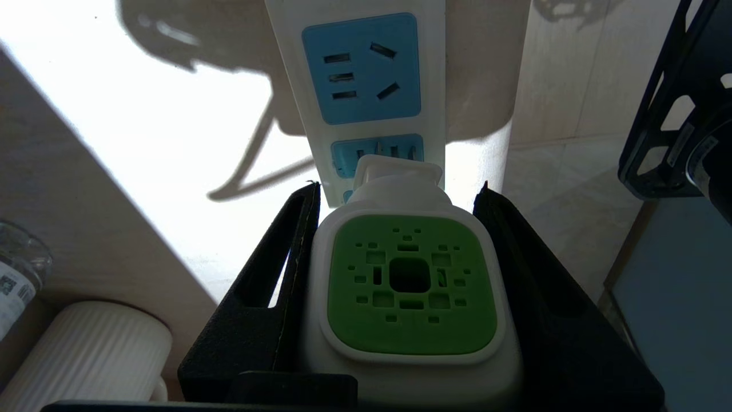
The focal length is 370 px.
closer to camera (the blue socket seen at (x=373, y=145) vs the spot at pixel (x=669, y=273)): blue socket seen at (x=373, y=145)
the spot at pixel (x=708, y=183) depth estimate (m): 0.306
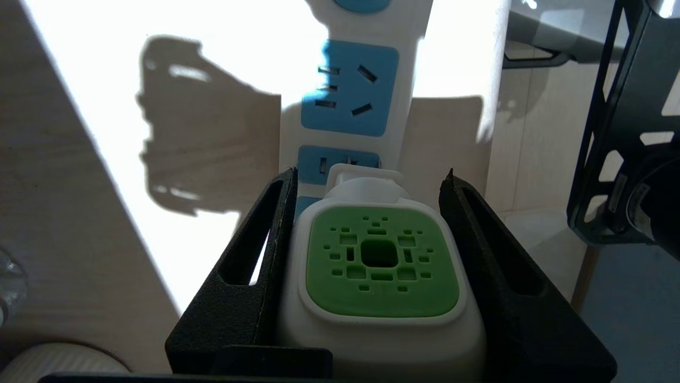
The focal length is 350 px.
closer to camera (the spot at pixel (x=38, y=270) vs the power strip seen at (x=350, y=88)): power strip seen at (x=350, y=88)
the spot at pixel (x=635, y=234) depth estimate (m): 0.361
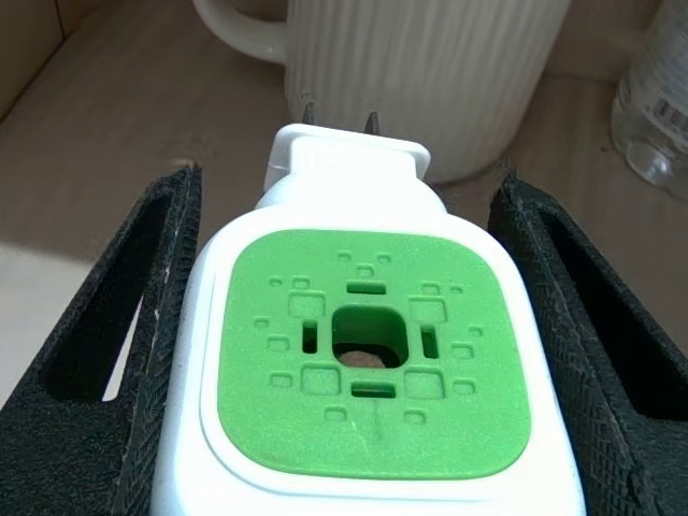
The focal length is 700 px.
closer to camera (the spot at pixel (x=374, y=73) vs the spot at pixel (x=362, y=471)): spot at pixel (x=362, y=471)
the ribbed cream ceramic mug seen at (x=438, y=28) depth estimate (m): 0.207
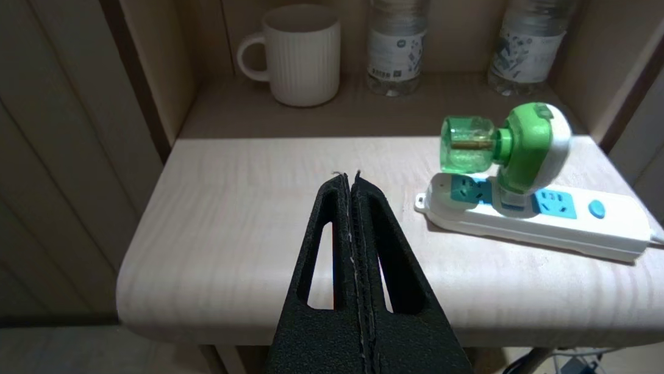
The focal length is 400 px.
closer to camera (the spot at pixel (x=659, y=183) vs the white table seen at (x=264, y=235)): white table seen at (x=264, y=235)
the spot at pixel (x=128, y=307) depth estimate (m): 0.311
